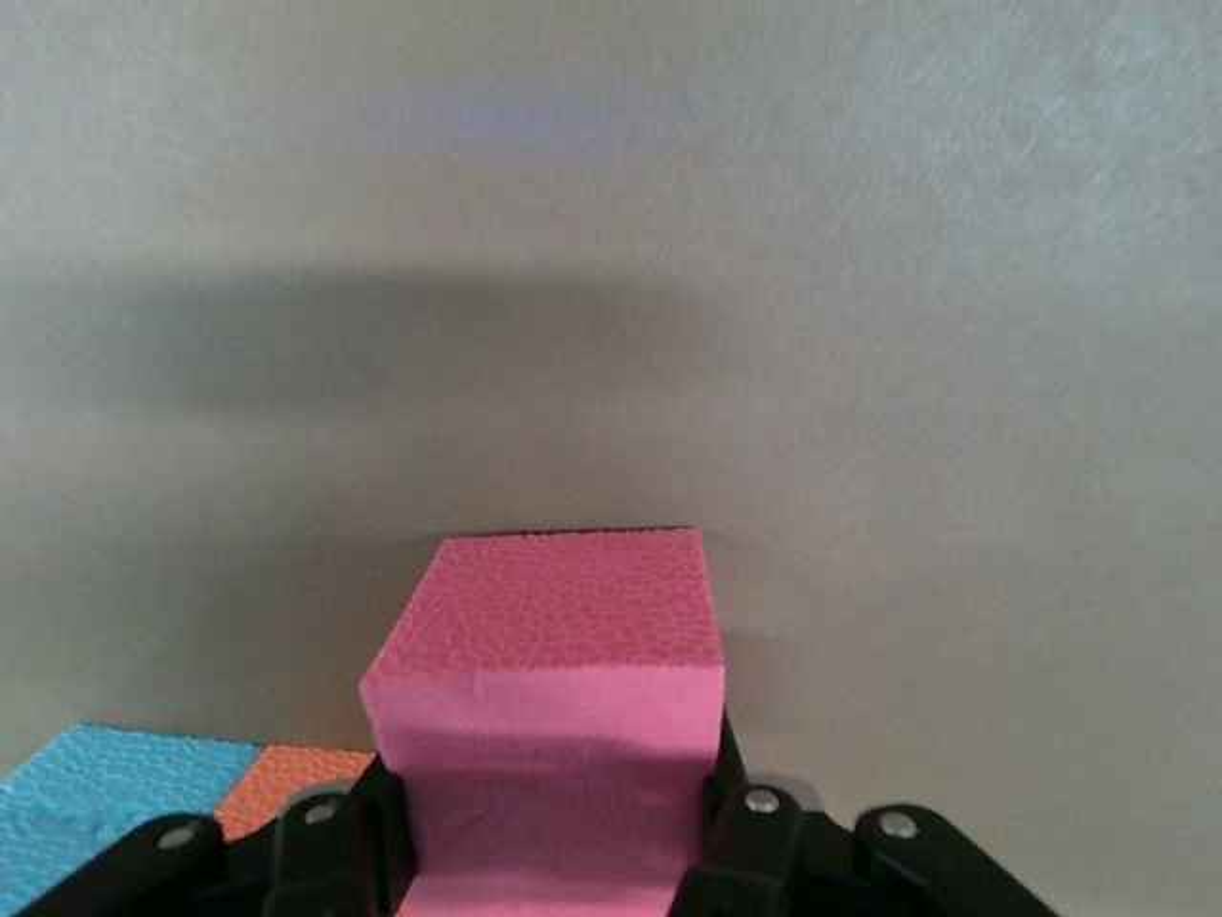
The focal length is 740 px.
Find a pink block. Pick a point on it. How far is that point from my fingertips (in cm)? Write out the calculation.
Where the fingertips would meet: pixel (567, 730), depth ~ 16.4 cm
Pink block: pixel (545, 686), depth ~ 11.6 cm
Ahead = object depth - fingertip depth = 11.6 - 16.4 = -4.8 cm
Right of the fingertips ~ 0.0 cm
Down from the fingertips ~ -2.4 cm
Straight-line distance = sqrt(ahead**2 + right**2 + down**2) = sqrt((-4.8)**2 + 0.0**2 + (-2.4)**2) = 5.4 cm
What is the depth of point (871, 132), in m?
0.143
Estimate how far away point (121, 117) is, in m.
0.158
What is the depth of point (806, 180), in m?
0.147
